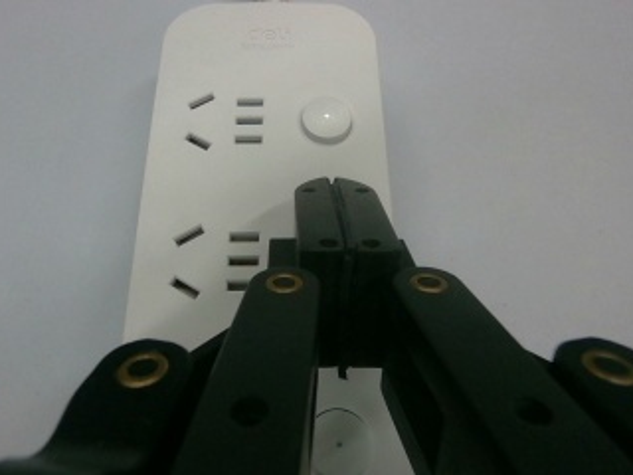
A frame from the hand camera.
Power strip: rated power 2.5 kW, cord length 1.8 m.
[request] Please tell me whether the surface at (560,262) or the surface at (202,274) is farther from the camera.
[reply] the surface at (560,262)
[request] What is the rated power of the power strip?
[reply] The power strip is rated at 2.5 kW.
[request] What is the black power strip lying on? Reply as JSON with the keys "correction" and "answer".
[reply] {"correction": "The power strip is white, not black.", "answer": "It is lying on a plain, pale surface."}
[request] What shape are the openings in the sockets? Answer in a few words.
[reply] Narrow rectangular slots.
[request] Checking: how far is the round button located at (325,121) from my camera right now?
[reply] approx. 126mm
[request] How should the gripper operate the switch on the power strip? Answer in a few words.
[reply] Press gently with closed fingertips.
